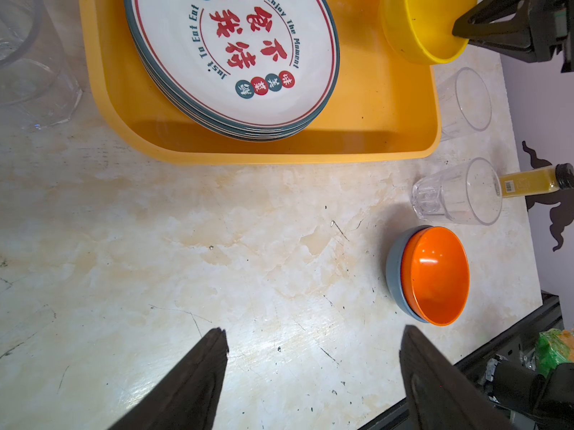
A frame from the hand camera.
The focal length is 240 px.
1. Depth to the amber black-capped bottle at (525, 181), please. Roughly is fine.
41 cm
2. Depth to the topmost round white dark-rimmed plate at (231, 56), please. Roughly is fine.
24 cm
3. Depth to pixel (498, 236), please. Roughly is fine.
44 cm
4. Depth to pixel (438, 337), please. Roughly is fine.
36 cm
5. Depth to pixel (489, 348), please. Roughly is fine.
40 cm
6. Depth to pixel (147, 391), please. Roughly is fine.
22 cm
